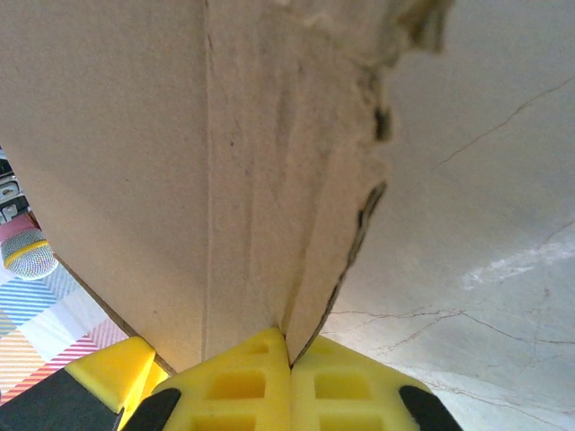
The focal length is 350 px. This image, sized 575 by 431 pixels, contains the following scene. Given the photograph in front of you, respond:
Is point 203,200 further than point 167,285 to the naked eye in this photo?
No

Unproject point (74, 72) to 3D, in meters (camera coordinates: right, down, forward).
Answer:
(-0.084, -0.058, 0.141)

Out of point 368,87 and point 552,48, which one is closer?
point 552,48

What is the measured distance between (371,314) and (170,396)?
0.084 meters

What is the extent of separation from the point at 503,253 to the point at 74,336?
31.69 inches

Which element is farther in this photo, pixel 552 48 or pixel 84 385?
pixel 84 385

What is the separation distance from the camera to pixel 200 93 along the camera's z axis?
0.110 meters

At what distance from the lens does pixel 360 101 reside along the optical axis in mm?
84

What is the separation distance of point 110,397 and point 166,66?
14.5cm

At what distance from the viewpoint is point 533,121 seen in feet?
0.225

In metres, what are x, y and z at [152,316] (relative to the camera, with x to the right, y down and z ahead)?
(-0.072, 0.054, 0.192)

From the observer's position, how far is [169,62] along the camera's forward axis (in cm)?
11.2

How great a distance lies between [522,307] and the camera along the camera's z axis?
9.0 cm

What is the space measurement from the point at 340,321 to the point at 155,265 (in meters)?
0.092

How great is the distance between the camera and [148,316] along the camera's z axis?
0.194 m

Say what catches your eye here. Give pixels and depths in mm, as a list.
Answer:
- box (269, 180): 104 mm

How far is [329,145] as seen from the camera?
0.291 ft

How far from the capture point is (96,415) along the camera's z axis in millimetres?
157
